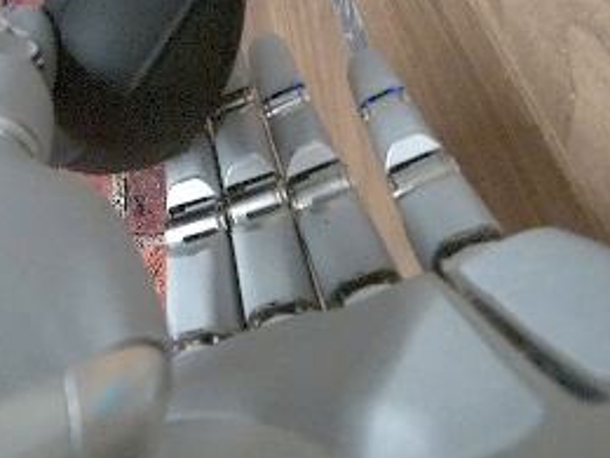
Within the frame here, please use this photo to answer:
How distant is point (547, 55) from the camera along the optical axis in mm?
210

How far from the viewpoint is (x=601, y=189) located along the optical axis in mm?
193

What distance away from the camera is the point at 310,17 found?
38.3 cm

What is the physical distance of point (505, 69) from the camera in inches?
8.94

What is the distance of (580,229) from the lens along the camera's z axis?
0.655ft

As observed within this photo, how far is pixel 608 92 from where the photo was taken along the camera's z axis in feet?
0.627

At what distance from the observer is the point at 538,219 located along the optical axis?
214 millimetres

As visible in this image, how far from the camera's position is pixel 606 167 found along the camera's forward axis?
0.192 meters

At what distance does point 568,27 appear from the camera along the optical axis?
203 mm
